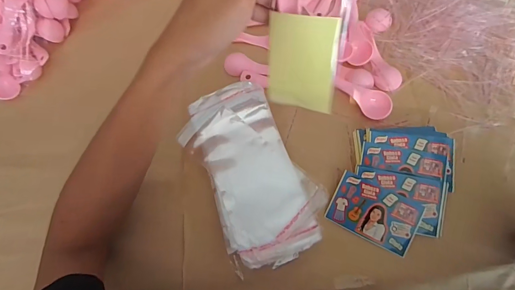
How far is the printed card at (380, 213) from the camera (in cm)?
33.5
